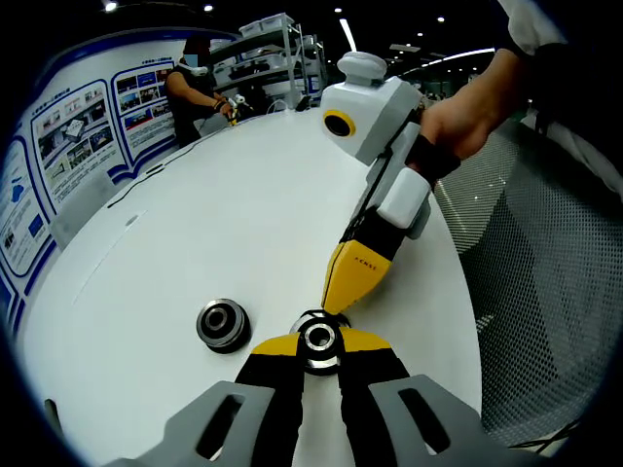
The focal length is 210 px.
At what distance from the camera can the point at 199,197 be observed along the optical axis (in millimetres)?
348

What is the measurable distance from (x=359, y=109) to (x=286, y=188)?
21.5cm

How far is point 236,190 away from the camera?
1.116ft

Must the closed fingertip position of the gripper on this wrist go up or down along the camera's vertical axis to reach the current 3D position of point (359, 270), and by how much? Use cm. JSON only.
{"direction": "up", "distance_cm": 4.1}

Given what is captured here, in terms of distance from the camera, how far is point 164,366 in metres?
0.12

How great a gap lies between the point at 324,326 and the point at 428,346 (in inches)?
3.16

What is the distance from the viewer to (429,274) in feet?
0.55

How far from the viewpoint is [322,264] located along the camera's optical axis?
0.635 ft

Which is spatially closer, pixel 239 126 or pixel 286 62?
pixel 239 126

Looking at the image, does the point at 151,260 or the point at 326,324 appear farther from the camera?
the point at 151,260

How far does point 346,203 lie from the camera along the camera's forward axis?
10.48 inches

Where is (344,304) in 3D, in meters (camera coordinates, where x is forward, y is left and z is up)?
(0.118, -0.017, -0.039)

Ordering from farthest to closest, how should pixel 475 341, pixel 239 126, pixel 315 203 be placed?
pixel 239 126 → pixel 315 203 → pixel 475 341

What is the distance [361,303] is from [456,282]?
93mm

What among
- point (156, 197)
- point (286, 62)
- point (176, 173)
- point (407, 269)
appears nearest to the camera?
point (407, 269)

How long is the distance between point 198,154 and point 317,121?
51.8 centimetres

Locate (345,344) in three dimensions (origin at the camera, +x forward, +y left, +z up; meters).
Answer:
(0.092, -0.014, -0.052)

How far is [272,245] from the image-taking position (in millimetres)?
221

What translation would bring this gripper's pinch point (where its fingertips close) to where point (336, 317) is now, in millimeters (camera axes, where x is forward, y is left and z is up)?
(18, -10, 5)

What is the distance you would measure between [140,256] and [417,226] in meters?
0.36

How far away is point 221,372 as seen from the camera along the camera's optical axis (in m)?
0.12

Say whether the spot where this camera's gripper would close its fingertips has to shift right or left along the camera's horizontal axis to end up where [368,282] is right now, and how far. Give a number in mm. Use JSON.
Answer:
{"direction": "right", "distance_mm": 26}

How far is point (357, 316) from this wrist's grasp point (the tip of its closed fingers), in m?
0.04

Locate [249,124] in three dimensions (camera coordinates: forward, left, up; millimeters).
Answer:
(1065, 401, 695)

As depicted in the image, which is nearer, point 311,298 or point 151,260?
point 311,298

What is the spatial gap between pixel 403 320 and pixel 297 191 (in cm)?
23.5

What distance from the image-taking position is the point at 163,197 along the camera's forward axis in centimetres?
39.2
